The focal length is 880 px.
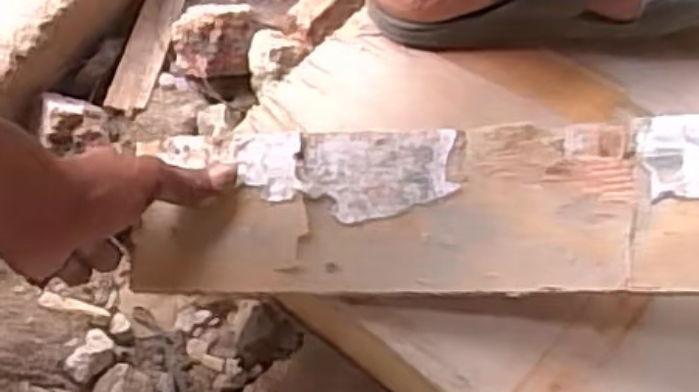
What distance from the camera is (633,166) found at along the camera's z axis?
1.746 ft

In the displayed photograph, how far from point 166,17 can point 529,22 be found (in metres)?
0.291

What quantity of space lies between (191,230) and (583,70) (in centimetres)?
30.1

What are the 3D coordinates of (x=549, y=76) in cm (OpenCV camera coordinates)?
(13.7, -8.3, 64.7)

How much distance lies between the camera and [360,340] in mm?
549

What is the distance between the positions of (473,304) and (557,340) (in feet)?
0.175

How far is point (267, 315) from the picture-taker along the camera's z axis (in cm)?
62.6

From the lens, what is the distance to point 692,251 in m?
0.516

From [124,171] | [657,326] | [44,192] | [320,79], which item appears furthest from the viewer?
[320,79]

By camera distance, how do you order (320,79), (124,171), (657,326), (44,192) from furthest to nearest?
(320,79)
(657,326)
(124,171)
(44,192)

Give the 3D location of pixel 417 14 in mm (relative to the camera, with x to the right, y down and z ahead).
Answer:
(45, -125, 630)

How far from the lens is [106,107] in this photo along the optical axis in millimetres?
678

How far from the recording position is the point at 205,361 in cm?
62.9

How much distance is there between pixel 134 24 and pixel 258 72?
0.402 feet

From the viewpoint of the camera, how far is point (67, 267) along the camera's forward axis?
51.4cm

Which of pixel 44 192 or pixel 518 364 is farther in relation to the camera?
pixel 518 364

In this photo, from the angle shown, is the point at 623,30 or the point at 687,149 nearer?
the point at 687,149

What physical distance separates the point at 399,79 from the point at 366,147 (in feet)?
0.337

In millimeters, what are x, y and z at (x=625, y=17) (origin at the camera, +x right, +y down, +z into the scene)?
(184, -120, 637)

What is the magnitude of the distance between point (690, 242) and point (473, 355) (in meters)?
0.135

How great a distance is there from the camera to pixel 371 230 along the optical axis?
1.774ft

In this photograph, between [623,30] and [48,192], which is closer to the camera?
[48,192]

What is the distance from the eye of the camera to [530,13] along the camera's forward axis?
63.2cm
